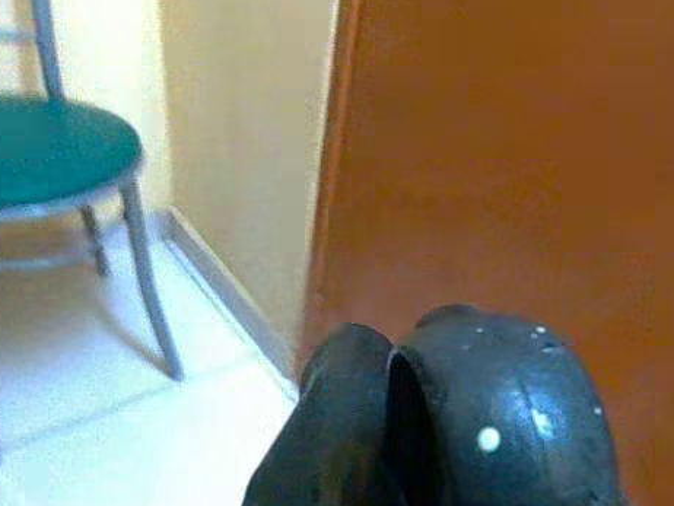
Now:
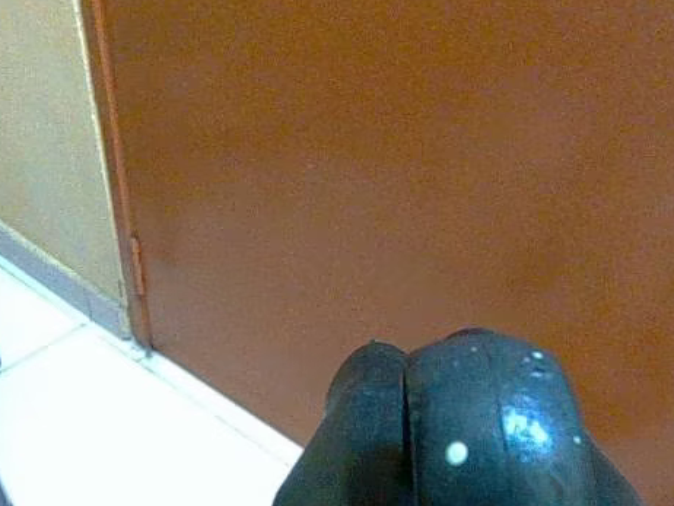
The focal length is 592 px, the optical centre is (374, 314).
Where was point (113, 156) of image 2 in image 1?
[320, 221]
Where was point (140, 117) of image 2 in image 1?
[354, 193]
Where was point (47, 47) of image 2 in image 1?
[289, 118]
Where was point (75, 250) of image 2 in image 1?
[264, 287]
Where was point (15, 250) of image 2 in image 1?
[214, 274]
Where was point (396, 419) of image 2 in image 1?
on the gripper
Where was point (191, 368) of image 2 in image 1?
hidden
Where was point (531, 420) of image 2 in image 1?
on the gripper
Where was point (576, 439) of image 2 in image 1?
on the gripper
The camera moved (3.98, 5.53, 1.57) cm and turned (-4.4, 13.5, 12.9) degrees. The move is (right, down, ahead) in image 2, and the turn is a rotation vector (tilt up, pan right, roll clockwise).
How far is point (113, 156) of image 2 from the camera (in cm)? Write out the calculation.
Same point in image 1: (320, 221)
Lens distortion: small
Corrected for the turn = (320, 221) rotated by (4.4, -13.5, -12.9) degrees = (146, 199)
Shift in y = 199 - 156 = 43 px
Pixels from centre = 199 - 314 = -115 px
Depth = (focal length * move down - pixels from centre * move ahead) / shift = (592 * 5.53 - (-115) * 1.57) / 43 = (3273.76 - (-180.55)) / 43 = 3454.31 / 43 = 80.3 cm
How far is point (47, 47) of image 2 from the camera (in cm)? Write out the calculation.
Same point in image 1: (289, 118)
Lens distortion: small
Corrected for the turn = (289, 118) rotated by (4.4, -13.5, -12.9) degrees = (82, 93)
Shift in y = 93 - 47 = 46 px
Pixels from centre = 93 - 314 = -221 px
Depth = (focal length * move down - pixels from centre * move ahead) / shift = (592 * 5.53 - (-221) * 1.57) / 46 = (3273.76 - (-346.97)) / 46 = 3620.73 / 46 = 78.7 cm
